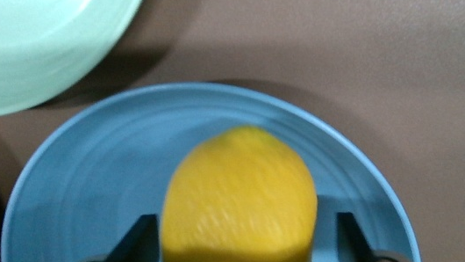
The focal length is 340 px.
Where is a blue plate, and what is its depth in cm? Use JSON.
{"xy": [99, 174], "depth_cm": 16.7}
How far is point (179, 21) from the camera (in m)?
0.158
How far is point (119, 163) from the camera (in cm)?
16.7
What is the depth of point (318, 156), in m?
0.160
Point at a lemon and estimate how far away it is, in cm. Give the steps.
Pixel: (239, 207)
Endpoints: (162, 216), (315, 216)
Size in pixels = 315 − 162 = 153 px
Real size ≈ 5.9 cm
Depth = focal length × real size ÷ size in pixels = 340 × 5.9 ÷ 153 = 13.1 cm
